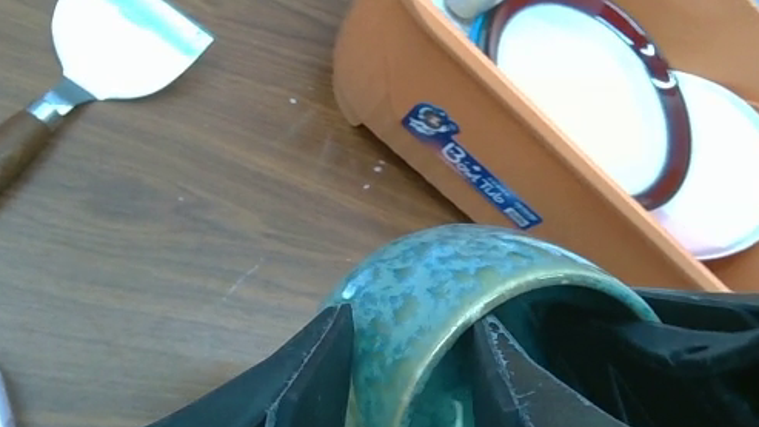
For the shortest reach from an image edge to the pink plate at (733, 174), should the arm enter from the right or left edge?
right
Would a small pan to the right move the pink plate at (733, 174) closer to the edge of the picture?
no
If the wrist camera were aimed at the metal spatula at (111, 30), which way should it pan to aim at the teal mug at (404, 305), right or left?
right
